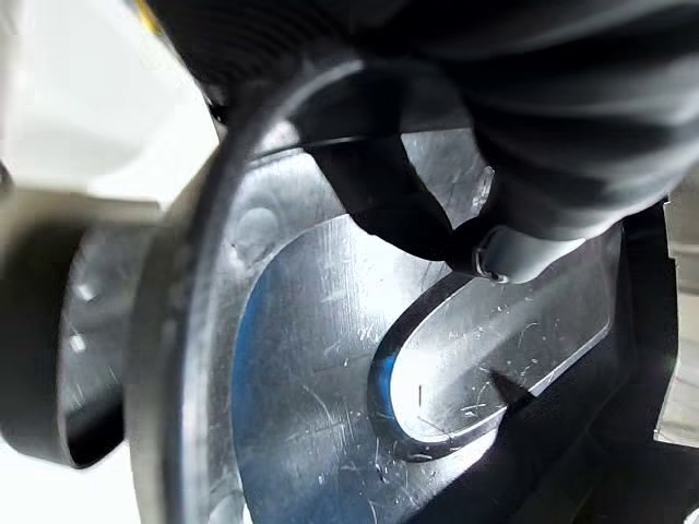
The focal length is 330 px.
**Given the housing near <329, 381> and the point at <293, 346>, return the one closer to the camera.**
point at <293, 346>

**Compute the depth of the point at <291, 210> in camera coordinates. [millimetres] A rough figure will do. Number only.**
114

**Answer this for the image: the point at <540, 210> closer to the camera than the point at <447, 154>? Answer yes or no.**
yes

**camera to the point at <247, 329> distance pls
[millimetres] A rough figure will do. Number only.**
107

